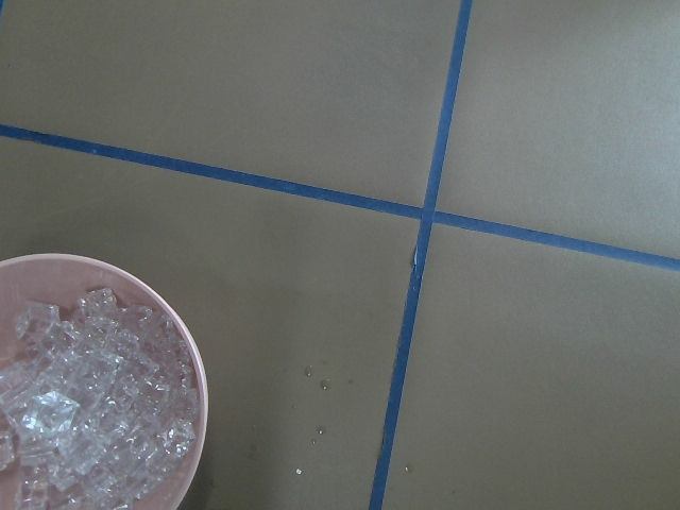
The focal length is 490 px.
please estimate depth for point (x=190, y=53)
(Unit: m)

Looks like 0.433 meters.

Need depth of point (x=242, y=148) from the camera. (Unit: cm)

42.6 centimeters.

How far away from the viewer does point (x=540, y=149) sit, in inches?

Around 17.3 inches.

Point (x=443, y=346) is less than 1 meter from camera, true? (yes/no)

yes

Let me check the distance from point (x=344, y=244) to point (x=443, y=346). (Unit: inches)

Straight line: 4.7 inches.

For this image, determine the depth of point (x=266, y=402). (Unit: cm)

Looks like 40.3 centimeters.

